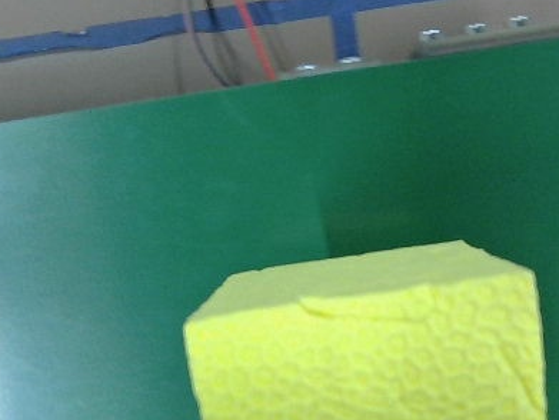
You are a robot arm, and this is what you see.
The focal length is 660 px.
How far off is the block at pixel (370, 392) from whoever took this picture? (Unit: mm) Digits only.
111
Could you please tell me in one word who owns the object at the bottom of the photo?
Unknown
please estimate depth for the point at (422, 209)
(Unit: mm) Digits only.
210
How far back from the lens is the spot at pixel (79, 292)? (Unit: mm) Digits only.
219
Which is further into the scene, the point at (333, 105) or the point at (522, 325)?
point at (333, 105)
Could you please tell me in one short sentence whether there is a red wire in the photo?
Yes, there is a red wire near the top.
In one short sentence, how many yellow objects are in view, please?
There is one yellow object in view.
